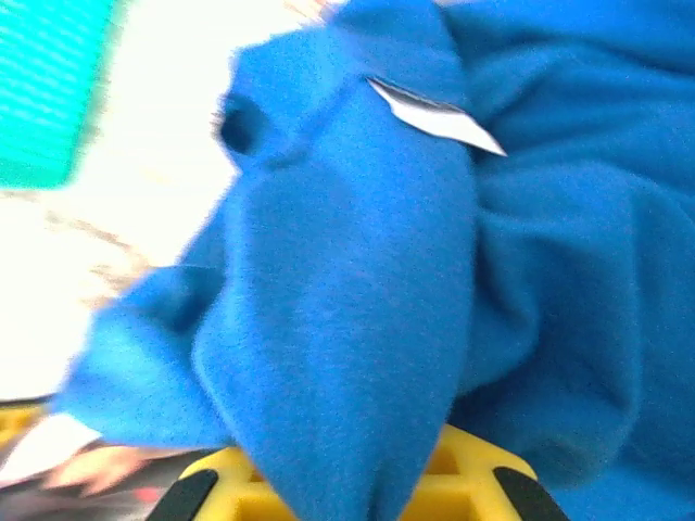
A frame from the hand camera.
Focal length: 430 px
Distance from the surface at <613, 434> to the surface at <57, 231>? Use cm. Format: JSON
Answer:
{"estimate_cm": 45.0}
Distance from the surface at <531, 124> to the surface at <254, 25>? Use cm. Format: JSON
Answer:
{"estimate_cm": 20.4}
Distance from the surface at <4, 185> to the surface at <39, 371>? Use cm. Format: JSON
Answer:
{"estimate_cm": 16.6}
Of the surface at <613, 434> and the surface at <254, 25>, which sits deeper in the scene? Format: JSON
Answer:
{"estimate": "surface at <254, 25>"}
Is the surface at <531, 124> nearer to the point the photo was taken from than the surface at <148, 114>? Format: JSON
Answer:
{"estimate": true}
